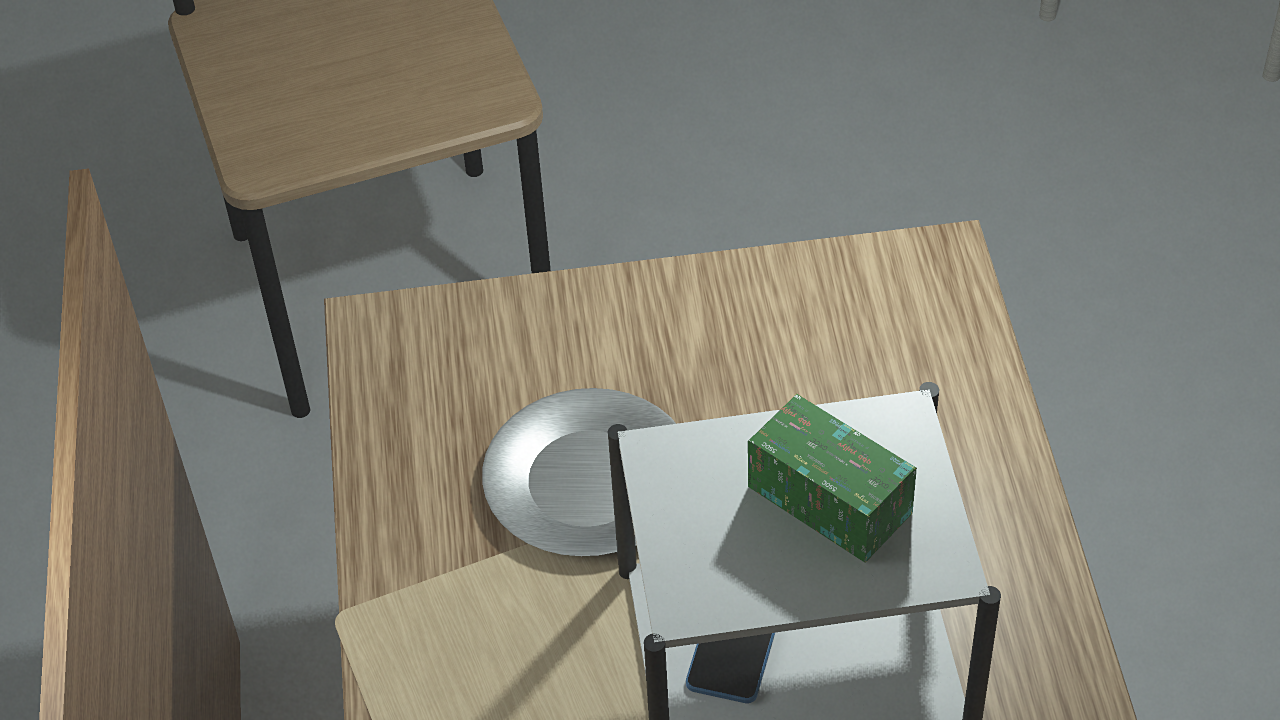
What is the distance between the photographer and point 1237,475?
3.10 m

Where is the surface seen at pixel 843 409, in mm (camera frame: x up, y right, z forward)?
(-46, 189, 2062)

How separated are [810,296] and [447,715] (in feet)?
2.12

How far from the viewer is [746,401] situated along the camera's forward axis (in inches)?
93.06

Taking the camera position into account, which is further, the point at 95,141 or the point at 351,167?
the point at 95,141

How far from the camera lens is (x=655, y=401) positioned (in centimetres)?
236.9

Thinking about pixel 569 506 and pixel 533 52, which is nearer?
pixel 569 506

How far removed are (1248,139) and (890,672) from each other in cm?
170.9

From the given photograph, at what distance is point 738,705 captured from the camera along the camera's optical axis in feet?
6.91

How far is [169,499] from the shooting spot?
2557 mm

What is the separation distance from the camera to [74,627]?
1.97 m

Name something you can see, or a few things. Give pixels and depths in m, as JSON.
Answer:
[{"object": "box", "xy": [831, 477], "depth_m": 1.926}]

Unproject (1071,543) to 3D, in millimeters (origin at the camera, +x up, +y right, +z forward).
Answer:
(-184, 432, 2229)

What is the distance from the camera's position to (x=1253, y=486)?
10.131ft

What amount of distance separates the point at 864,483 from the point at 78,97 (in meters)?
2.17

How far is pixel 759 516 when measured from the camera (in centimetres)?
198.6

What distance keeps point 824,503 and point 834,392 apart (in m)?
0.45

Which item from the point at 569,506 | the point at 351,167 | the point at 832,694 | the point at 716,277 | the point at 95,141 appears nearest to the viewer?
the point at 832,694
